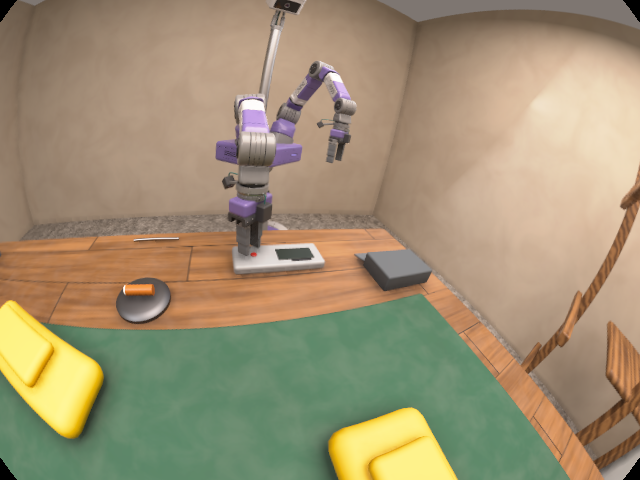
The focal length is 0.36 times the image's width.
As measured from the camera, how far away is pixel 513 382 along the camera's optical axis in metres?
0.311

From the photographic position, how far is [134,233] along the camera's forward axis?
1697mm

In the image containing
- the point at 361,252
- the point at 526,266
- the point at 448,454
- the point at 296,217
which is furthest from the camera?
the point at 296,217

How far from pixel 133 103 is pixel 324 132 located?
6.435 ft

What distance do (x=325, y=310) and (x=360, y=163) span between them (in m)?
2.429

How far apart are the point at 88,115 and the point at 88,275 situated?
2253 millimetres

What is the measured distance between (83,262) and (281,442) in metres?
0.617

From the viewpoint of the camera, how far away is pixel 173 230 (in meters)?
1.880

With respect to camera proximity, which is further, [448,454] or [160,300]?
[160,300]

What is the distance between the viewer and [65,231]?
1.397 m

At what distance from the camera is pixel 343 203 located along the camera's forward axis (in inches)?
110.80

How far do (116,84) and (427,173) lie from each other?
3192mm

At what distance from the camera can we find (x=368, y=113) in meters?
2.293

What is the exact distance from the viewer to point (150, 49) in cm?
117.2

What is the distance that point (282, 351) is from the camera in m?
0.324

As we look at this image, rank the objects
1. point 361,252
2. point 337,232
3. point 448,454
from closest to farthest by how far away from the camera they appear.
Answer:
point 448,454 < point 361,252 < point 337,232

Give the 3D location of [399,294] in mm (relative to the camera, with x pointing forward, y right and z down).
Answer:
(537, 194, 133)

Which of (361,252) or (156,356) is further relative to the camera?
(361,252)

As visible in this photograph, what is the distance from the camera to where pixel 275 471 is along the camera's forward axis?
16.6cm

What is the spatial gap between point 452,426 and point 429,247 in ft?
7.104

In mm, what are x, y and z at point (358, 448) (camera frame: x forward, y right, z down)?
(172, 40, 218)

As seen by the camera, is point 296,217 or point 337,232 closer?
point 337,232

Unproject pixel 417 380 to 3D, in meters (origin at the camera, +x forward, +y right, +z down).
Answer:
(0.305, 0.157, 0.226)
